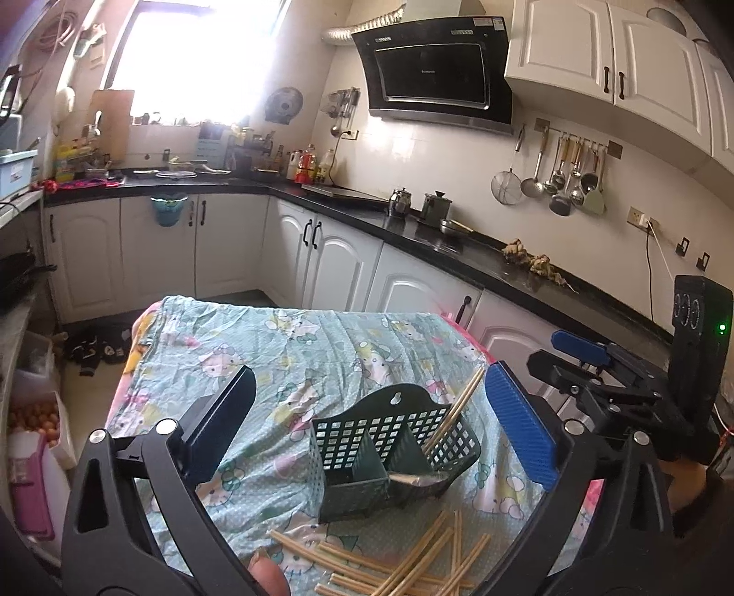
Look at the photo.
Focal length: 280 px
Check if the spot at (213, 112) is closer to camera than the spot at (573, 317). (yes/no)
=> No
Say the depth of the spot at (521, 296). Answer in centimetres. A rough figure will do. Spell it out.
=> Sixty-eight centimetres
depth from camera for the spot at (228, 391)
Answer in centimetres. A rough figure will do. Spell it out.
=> Nine centimetres
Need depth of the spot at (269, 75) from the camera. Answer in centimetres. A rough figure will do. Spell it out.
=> One hundred forty-eight centimetres
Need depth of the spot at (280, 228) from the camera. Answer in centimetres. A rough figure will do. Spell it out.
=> One hundred forty-one centimetres
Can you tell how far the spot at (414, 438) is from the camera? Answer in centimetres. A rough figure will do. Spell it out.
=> Twenty-eight centimetres
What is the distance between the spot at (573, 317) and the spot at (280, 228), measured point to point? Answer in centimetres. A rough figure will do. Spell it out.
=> One hundred thirty-five centimetres
